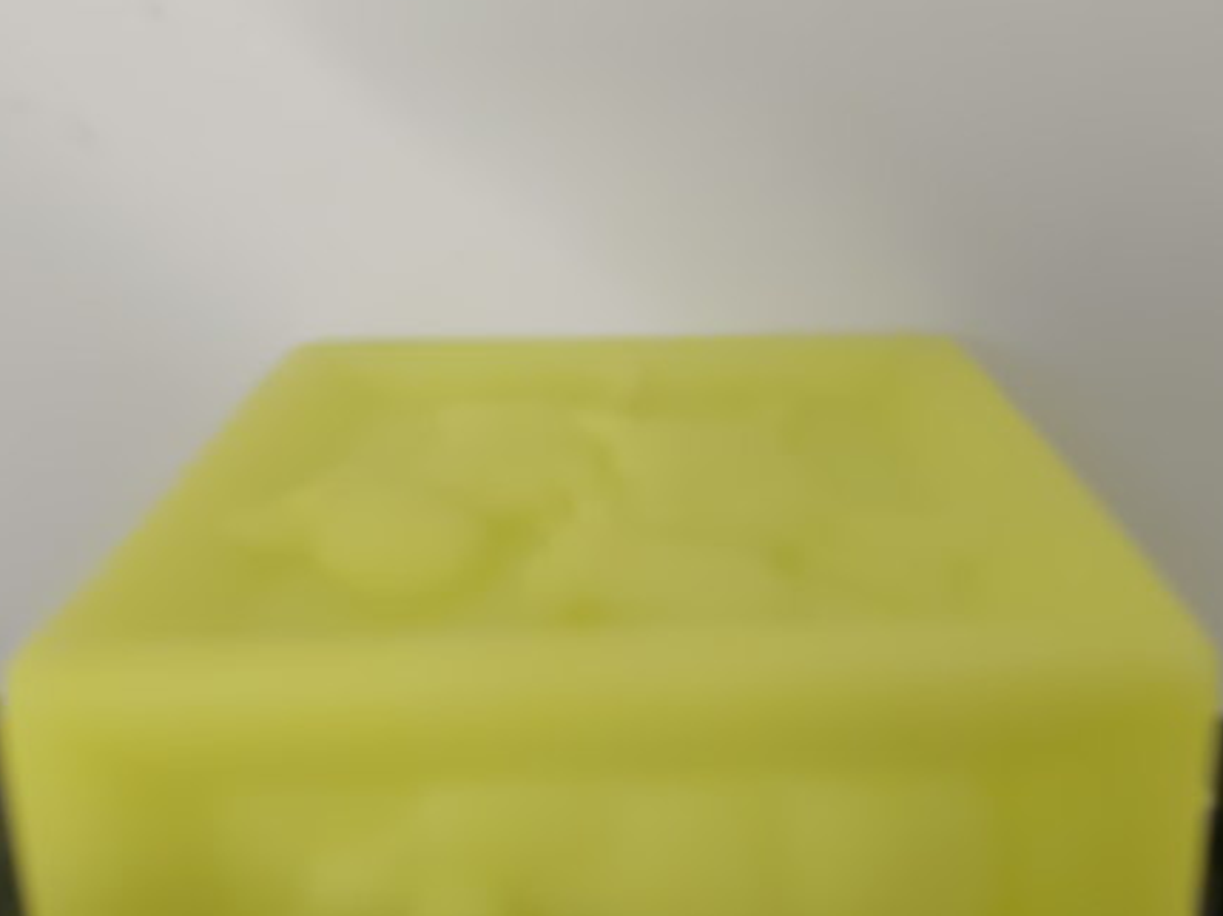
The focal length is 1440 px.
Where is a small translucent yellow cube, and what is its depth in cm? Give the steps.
Location: (544, 692)
Endpoints: (9, 692), (1213, 692)
Size in the image = 1213 − 9 = 1204 px
Physical size ≈ 5.5 cm
Distance from the camera = focal length × physical size ÷ size in the image = 1440 × 5.5 ÷ 1204 = 6.6 cm
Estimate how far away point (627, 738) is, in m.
0.07
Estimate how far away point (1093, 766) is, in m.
0.07
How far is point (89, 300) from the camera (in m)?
0.11
